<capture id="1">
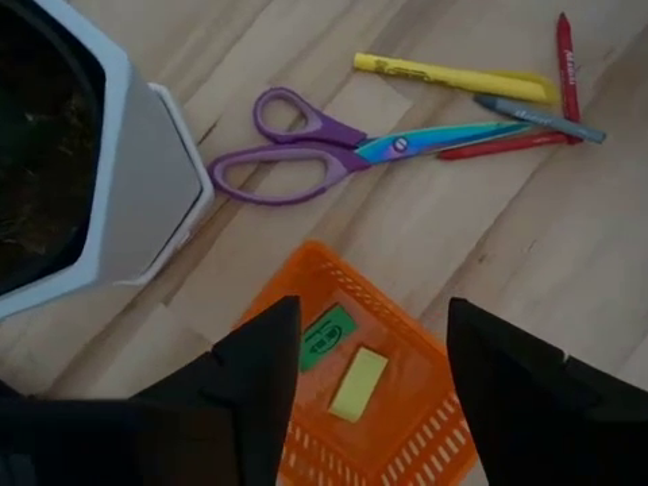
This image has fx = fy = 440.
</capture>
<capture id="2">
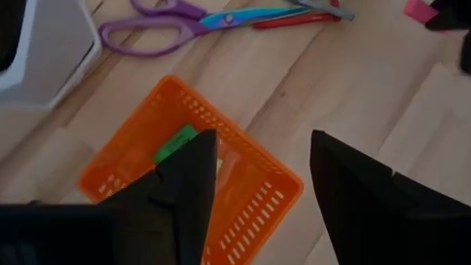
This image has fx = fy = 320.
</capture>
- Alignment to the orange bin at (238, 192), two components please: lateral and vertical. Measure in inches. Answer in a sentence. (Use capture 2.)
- Adjust 0.4 inches left and 5.7 inches down.
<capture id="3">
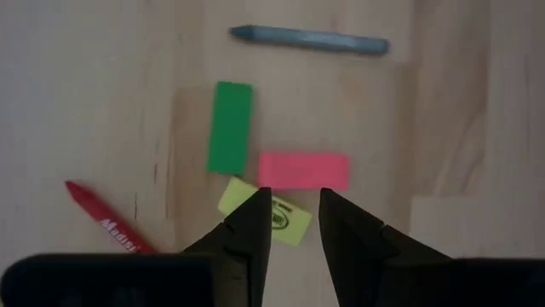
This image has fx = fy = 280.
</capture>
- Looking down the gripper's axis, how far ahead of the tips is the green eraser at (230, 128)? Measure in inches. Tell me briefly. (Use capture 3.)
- Approximately 1.9 inches.
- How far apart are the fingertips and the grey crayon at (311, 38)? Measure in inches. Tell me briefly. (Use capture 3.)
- Looks like 3.7 inches.
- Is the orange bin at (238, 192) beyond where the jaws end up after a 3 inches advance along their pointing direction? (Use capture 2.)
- Yes.
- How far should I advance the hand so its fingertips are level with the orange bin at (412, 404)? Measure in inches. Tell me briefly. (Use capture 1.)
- 5.6 inches more.
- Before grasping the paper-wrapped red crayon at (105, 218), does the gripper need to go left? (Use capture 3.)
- Yes.
